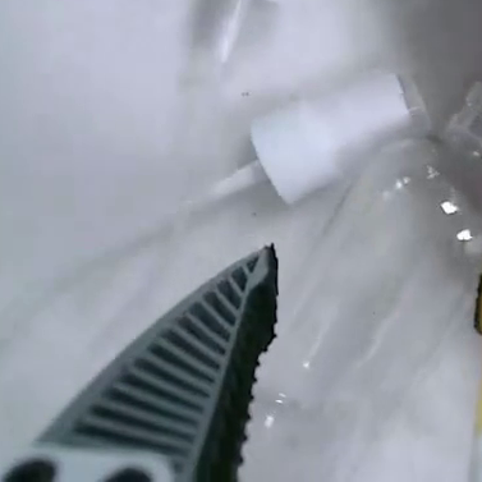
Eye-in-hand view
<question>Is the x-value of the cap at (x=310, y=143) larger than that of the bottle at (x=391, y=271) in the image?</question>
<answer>no</answer>
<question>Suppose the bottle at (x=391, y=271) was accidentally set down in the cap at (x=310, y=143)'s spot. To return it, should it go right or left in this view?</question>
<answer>right</answer>
